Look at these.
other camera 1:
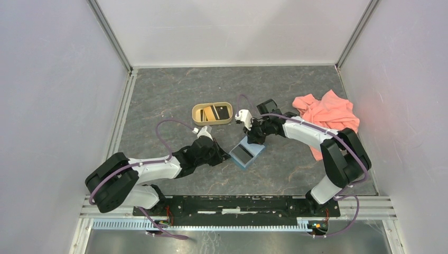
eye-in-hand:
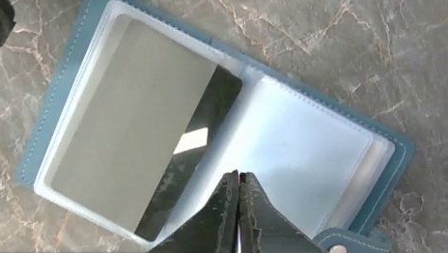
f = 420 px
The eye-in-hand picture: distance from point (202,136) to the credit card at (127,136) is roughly 0.033 m
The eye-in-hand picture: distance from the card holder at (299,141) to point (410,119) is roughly 0.051 m
